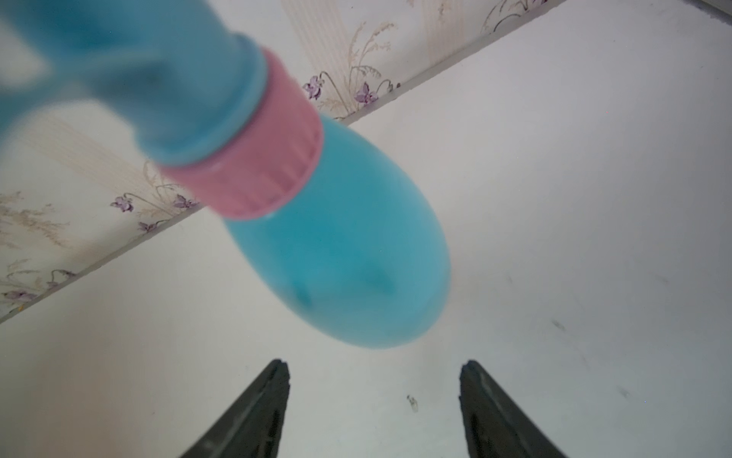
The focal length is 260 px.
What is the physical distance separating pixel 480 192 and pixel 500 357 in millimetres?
101

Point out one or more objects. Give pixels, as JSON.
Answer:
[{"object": "blue spray bottle", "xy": [340, 257]}, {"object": "pink collar", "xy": [262, 159]}]

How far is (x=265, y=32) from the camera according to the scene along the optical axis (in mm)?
216

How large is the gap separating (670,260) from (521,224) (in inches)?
2.90

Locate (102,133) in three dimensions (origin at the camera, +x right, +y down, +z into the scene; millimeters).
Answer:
(-239, -79, 230)

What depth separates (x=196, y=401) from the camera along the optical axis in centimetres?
19.1

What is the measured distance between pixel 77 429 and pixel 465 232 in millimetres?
347

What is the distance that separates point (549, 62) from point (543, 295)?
0.593 feet

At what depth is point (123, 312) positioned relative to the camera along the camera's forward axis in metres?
0.249

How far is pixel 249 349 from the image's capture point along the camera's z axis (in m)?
0.195

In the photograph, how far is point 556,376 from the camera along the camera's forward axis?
5.39 inches

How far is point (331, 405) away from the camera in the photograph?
0.537ft

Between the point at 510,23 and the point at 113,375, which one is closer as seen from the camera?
the point at 113,375

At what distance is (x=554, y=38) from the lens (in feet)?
0.715

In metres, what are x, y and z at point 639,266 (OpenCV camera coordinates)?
(0.152, 0.020, 0.144)

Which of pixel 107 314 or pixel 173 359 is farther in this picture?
pixel 107 314

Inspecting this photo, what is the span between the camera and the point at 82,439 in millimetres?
208

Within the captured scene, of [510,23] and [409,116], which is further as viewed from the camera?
[510,23]
